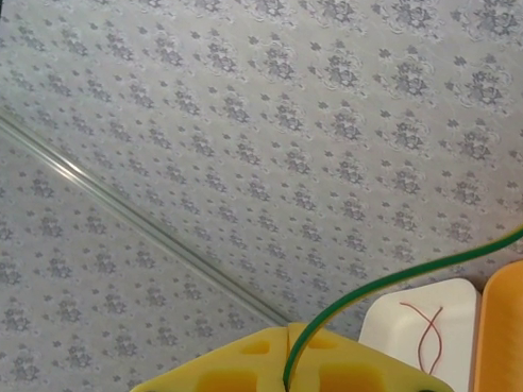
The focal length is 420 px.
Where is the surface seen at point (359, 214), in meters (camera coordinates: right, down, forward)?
(0.167, 0.031, 0.705)

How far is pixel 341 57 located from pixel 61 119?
0.581 metres

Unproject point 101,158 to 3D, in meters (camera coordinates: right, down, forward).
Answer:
(-0.329, -0.077, 0.870)

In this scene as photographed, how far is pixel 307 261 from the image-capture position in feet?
2.828

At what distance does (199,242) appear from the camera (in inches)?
38.00

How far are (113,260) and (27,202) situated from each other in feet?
0.669

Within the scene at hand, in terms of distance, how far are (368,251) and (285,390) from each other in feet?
2.394

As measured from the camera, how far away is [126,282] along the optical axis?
2.945 ft

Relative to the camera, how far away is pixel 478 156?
1.776 ft

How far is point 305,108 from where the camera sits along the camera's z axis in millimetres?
594

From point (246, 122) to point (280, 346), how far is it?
59.4 centimetres

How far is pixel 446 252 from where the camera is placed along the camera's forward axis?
692mm

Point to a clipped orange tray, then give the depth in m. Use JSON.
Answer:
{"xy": [521, 358], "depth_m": 0.598}

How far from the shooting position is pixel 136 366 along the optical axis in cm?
84.2

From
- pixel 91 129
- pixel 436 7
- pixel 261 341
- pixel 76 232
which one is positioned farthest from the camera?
pixel 76 232

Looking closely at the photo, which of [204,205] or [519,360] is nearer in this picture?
[519,360]

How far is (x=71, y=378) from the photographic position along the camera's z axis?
2.542ft

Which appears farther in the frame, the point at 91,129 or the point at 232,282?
the point at 232,282
